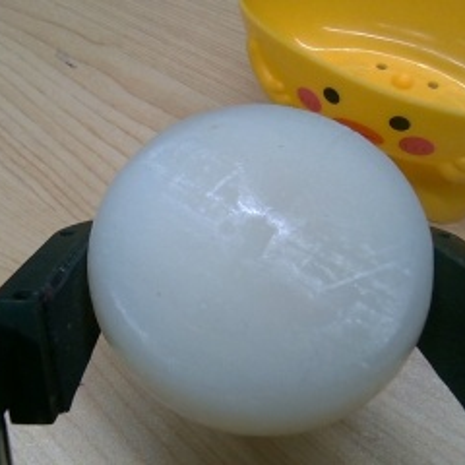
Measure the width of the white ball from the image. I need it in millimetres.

61 mm

